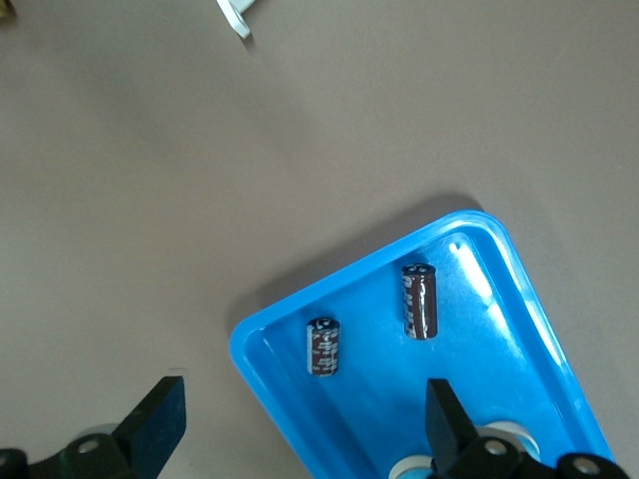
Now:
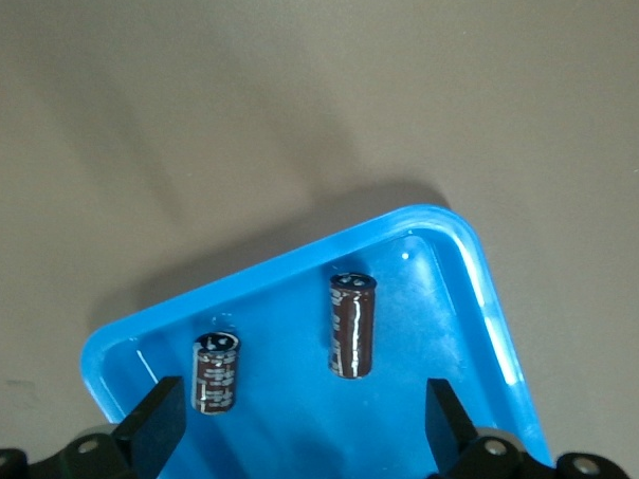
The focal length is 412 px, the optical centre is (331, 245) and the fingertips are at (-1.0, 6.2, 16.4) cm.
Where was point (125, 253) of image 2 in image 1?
[250, 266]
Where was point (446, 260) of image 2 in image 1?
[485, 248]
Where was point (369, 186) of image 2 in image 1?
[422, 200]
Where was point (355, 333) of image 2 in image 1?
[422, 306]
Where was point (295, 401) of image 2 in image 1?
[382, 363]
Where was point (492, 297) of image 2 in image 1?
[522, 273]
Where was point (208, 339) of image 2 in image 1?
[317, 322]
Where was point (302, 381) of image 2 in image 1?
[385, 347]
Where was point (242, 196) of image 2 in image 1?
[332, 216]
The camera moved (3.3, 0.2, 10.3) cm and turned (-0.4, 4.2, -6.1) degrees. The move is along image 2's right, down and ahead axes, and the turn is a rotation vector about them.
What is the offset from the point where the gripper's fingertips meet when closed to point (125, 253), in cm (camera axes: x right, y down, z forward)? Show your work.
Same point in image 1: (250, 266)
Lens distortion: small
With the camera's turn undone = (250, 266) rotated by (0.4, -4.2, 6.1) degrees = (217, 253)
Shift in x = 217 − 125 = 92 px
Pixels from centre = 217 − 331 = -114 px
Depth = (focal length × move right − pixels from centre × move ahead) ÷ shift = (412 × 3.3 − (-114) × 10.3) ÷ 92 = (1359.6 − (-1174.2)) ÷ 92 = 2533.8 ÷ 92 = 27.5 cm
Right of the camera ≈ -13.9 cm
Down from the camera ≈ 0.5 cm
From the fingertips = (right, down, depth) − fingertips = (-13.9, 0.5, 27.5) − (-1.0, 6.2, 16.4) = (-12.9, -5.7, 11.1) cm
Would the fingertips close on that exact spot? no
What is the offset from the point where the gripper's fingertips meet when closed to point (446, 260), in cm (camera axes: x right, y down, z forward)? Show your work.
Same point in image 1: (485, 248)
Lens distortion: small
With the camera's turn undone = (485, 248) rotated by (0.4, -4.2, 6.1) degrees = (450, 259)
Shift in x = 450 − 446 = 4 px, too small to triangulate
Depth by eye ≈ 25.1 cm
Right of the camera = (x − centre x) × depth ÷ focal length = (446 − 331) × 25.1 ÷ 412 = 7.0 cm
Down from the camera = (y − centre y) × depth ÷ focal length = (260 − 245) × 25.1 ÷ 412 = 0.9 cm
From the fingertips = (right, down, depth) − fingertips = (7.0, 0.9, 25.1) − (-1.0, 6.2, 16.4) = (8.0, -5.3, 8.7) cm
Would the fingertips close on that exact spot? no
